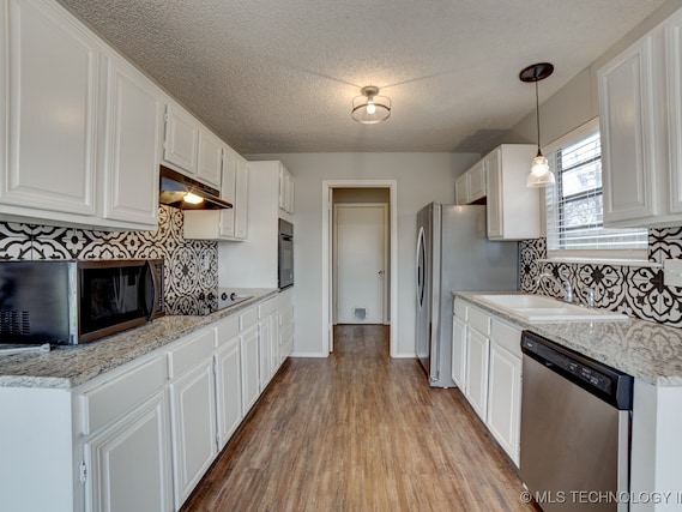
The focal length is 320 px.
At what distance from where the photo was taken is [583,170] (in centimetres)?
213

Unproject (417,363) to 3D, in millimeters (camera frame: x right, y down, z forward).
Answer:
(885, 1229, 3632)

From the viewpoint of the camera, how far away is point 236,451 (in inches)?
82.6

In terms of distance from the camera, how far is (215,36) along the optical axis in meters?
1.85

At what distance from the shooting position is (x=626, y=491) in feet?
3.40

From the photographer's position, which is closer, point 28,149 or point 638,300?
point 28,149

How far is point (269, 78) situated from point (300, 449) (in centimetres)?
252

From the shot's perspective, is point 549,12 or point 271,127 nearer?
point 549,12

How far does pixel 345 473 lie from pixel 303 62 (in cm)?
253

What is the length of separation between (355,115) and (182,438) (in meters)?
2.39

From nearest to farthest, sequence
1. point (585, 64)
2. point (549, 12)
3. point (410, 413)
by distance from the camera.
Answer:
1. point (549, 12)
2. point (585, 64)
3. point (410, 413)

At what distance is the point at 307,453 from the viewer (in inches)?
81.3

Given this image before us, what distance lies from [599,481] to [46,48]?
2.52m

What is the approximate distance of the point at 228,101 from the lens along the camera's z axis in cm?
264

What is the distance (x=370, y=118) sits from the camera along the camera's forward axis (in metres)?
2.42

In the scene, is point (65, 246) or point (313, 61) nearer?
point (65, 246)

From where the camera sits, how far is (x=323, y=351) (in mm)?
3906

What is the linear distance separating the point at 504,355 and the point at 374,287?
3823mm

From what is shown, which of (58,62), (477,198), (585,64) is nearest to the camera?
(58,62)

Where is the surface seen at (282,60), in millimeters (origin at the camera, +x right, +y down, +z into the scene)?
(-366, -1243, 2072)

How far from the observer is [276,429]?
2344 mm

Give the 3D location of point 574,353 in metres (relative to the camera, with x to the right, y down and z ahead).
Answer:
(0.94, 0.39, 1.25)

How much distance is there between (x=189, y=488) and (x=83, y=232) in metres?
1.41
